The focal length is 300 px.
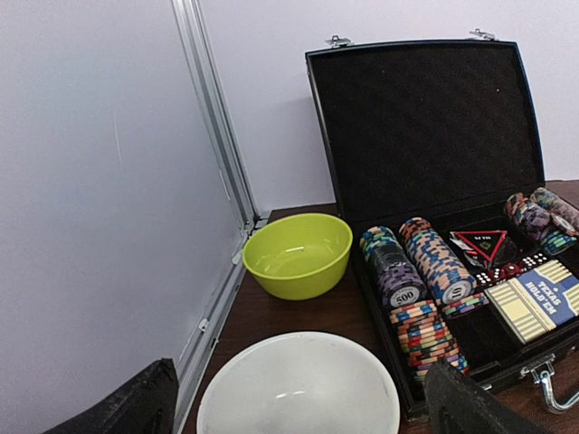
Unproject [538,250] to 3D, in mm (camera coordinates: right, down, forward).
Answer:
(247, 25, 245)

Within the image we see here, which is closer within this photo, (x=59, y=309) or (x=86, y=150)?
(x=59, y=309)

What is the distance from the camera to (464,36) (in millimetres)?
329

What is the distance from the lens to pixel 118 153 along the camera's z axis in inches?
9.79

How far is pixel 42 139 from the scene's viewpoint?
0.536ft

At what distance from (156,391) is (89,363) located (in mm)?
170

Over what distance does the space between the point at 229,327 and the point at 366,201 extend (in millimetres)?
199

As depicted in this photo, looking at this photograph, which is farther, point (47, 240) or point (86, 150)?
point (86, 150)

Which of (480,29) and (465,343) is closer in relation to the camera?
(465,343)

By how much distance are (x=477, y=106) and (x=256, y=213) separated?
0.39 meters

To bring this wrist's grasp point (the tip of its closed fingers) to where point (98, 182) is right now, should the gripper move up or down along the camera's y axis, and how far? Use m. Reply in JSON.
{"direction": "up", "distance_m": 0.090}

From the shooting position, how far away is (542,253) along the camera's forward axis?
24.1 centimetres

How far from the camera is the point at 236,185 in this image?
492 millimetres

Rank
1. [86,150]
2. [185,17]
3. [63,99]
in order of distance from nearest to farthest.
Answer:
[63,99]
[86,150]
[185,17]

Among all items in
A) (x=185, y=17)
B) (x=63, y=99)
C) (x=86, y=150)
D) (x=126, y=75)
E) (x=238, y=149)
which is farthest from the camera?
(x=238, y=149)

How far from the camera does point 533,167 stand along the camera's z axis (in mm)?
320

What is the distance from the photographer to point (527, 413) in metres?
0.14

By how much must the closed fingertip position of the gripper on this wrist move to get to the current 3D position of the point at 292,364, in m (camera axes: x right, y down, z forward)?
(-0.005, 0.044, 0.103)

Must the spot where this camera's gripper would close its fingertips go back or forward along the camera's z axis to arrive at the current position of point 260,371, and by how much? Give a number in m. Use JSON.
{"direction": "forward", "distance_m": 0.101}

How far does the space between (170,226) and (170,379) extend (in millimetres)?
261

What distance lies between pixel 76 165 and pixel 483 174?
0.42 metres

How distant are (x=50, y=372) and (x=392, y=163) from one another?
369 mm

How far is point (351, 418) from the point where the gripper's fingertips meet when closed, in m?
0.10

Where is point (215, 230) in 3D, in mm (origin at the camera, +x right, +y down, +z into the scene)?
(-118, 5, 426)

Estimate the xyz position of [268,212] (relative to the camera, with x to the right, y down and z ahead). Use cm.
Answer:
(-5.2, -2.3, 52.6)

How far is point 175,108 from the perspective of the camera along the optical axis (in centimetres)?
34.3

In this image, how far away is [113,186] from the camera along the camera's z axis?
0.24 meters
